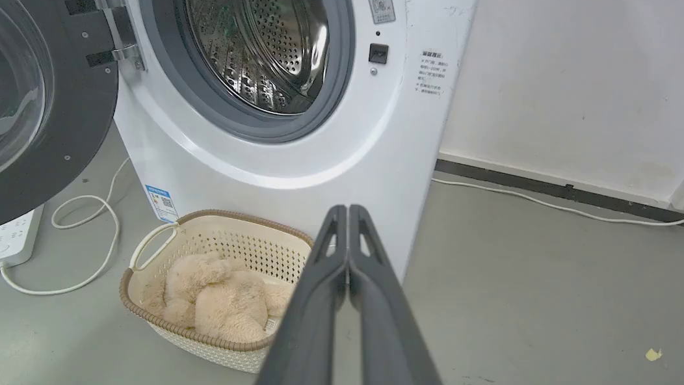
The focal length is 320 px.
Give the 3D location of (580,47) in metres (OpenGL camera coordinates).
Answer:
(0.557, 0.338, -0.733)

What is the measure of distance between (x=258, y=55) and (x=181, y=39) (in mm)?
214

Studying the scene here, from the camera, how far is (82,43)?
45.2cm

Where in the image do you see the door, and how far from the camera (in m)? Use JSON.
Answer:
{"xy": [4, 88], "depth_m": 0.385}

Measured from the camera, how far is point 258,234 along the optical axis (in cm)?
63.7

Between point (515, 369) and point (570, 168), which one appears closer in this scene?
point (515, 369)

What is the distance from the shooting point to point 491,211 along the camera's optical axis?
91.4cm

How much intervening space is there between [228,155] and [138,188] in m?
0.524

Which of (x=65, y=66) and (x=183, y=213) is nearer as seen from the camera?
(x=65, y=66)

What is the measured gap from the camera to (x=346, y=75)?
0.427m

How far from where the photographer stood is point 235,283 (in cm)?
55.2

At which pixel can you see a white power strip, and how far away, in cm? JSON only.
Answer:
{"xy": [11, 238], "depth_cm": 72.9}

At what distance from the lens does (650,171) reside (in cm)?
83.2

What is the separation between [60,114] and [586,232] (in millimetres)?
1170

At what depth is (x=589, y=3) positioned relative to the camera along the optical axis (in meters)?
0.682

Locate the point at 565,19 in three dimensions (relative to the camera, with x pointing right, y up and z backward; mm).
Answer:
(507, 392, -714)

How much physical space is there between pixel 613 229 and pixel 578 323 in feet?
1.242

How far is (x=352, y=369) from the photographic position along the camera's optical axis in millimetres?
543

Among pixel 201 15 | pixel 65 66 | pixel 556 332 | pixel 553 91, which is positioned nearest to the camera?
pixel 65 66
